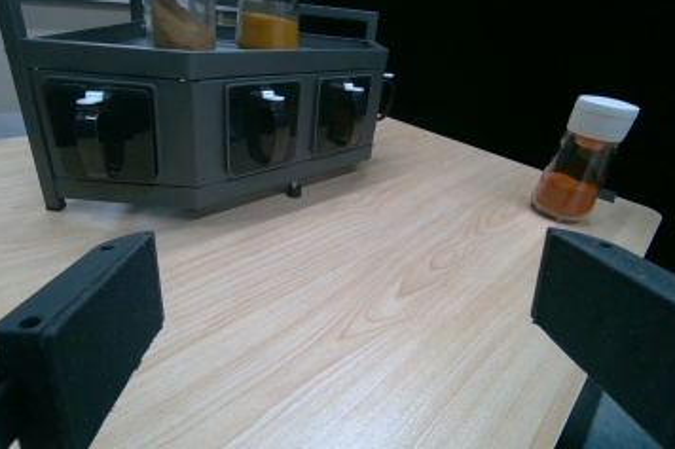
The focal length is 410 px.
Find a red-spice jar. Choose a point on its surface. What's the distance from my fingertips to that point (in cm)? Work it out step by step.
Where the fingertips would meet: at (338, 249), depth ≈ 11.4 cm
Red-spice jar: at (603, 116), depth ≈ 43.4 cm
Forward = object depth - fingertip depth = 43.4 - 11.4 = 32.0 cm
Right of the fingertips ≈ 30.9 cm
Down from the fingertips ≈ -12.0 cm
Total distance = √(forward² + right² + down²) = √(32.0² + 30.9² + (-12.0)²) = 46.1 cm
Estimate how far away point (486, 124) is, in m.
1.054
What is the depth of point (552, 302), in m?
0.095
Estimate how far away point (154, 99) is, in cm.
33.4
